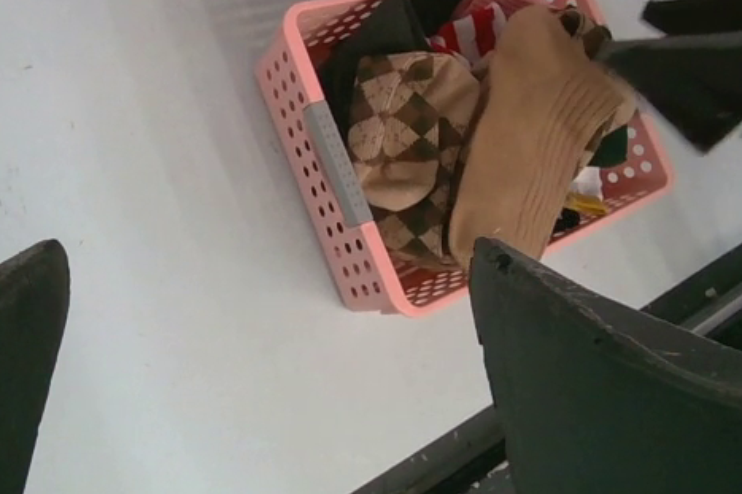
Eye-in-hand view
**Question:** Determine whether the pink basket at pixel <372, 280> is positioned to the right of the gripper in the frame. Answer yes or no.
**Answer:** Yes.

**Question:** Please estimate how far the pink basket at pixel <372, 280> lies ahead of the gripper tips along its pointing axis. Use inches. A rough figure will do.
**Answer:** Roughly 6 in.

